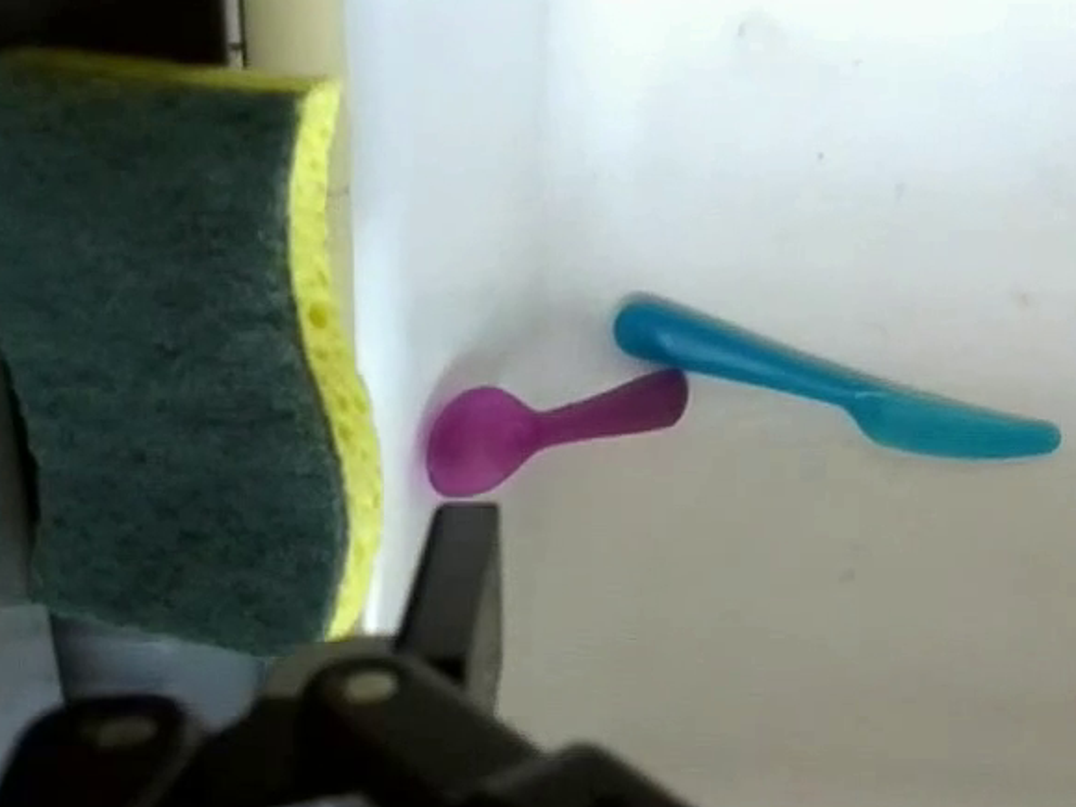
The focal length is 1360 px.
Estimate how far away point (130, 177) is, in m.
0.25
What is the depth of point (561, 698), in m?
0.56
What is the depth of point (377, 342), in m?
0.51
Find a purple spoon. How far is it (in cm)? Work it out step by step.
Location: (488, 435)
Opposite edges: (428, 458), (676, 369)
Apparent size = √((676 - 428)² + (458 - 369)²) = 263 px
True size ≈ 10.1 cm
Distance = focal length · true size / apparent size = 1360 · 10.1 / 263 = 52.2 cm
